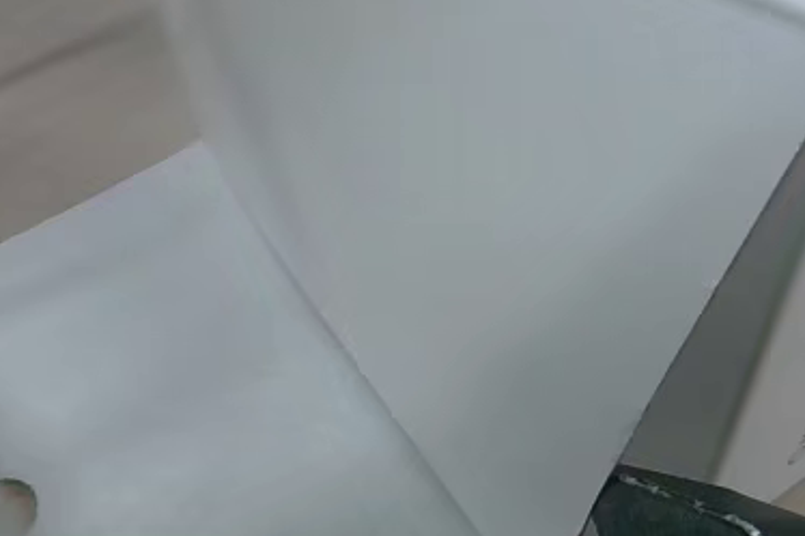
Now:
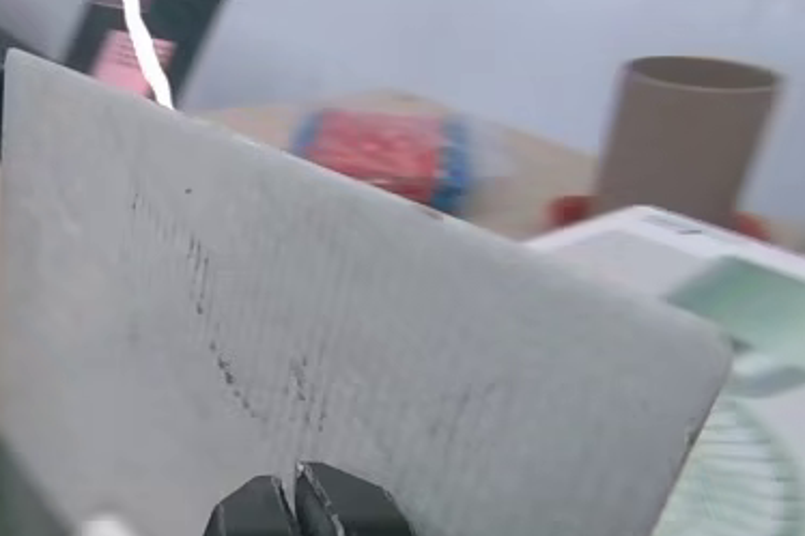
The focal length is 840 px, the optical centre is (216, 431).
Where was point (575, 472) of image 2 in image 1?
moved
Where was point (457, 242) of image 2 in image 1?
moved
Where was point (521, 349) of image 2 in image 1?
moved
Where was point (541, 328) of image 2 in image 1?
moved
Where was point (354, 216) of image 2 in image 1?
moved
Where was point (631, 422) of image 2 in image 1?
moved
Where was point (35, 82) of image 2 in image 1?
out of view
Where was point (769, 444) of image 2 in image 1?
out of view
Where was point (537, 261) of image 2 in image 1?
moved
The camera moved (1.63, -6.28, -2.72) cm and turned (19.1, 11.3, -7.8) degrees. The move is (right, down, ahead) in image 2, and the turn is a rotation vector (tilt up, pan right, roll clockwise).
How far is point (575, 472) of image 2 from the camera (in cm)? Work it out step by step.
Match in image 1: it moved, so can't triangulate
Estimated depth ≈ 7.8 cm
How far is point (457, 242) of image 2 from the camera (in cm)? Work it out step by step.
Match in image 1: it moved, so can't triangulate
Estimated depth ≈ 8.6 cm
